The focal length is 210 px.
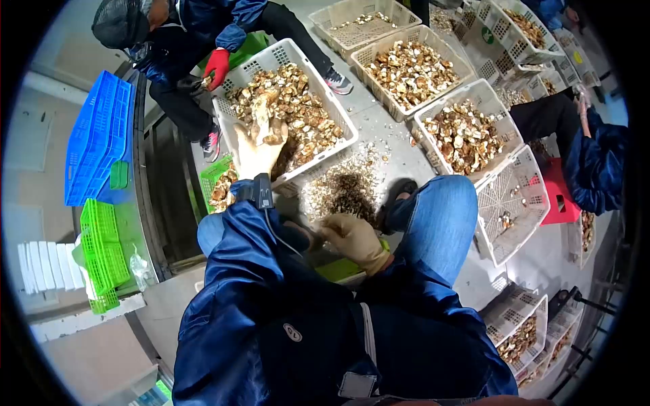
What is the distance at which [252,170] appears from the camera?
1.378ft

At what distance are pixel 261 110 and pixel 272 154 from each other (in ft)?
0.334

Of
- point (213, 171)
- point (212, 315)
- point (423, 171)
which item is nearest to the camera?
point (212, 315)

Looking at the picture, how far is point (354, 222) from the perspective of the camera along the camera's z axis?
388mm

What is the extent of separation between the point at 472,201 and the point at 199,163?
1.147 m

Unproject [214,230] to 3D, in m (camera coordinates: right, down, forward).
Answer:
(-0.238, 0.080, 0.430)

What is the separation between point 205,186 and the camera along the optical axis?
874 millimetres

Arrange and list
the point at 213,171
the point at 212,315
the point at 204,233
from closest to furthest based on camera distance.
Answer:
the point at 212,315, the point at 204,233, the point at 213,171

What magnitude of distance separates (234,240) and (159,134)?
102.5 centimetres

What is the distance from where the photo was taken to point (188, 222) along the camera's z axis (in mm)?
969

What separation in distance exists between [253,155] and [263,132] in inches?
2.21

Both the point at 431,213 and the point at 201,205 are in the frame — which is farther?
the point at 201,205

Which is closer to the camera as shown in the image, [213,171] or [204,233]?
[204,233]

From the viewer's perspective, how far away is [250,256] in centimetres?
32.5

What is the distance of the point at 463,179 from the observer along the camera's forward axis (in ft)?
1.066

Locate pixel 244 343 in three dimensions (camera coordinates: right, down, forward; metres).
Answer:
(-0.075, 0.150, 0.162)

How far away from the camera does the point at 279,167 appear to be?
61.5cm

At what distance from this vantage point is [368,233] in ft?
1.248

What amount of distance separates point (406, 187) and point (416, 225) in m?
0.404

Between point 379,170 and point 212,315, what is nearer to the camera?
point 212,315

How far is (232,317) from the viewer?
19.1cm

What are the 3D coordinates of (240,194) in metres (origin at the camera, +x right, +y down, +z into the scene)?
(-0.160, -0.003, 0.404)

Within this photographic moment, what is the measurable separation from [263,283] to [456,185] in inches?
14.84
